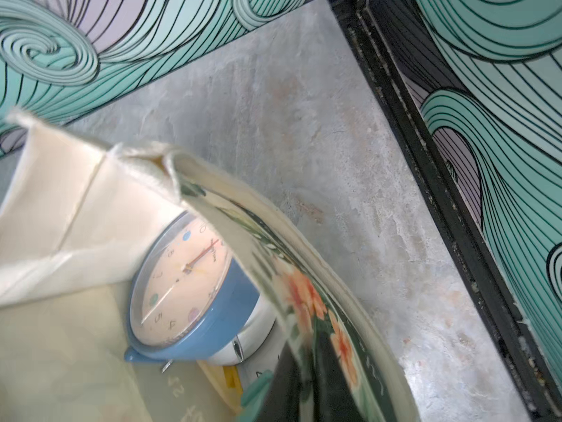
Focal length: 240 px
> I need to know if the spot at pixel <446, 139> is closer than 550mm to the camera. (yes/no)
yes
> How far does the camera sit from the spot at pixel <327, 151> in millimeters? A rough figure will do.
354mm
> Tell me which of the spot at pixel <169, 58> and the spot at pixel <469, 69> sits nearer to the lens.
the spot at pixel <469, 69>
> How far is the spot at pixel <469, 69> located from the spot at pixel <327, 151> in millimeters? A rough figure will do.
187mm
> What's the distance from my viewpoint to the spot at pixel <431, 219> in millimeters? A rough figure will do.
314mm
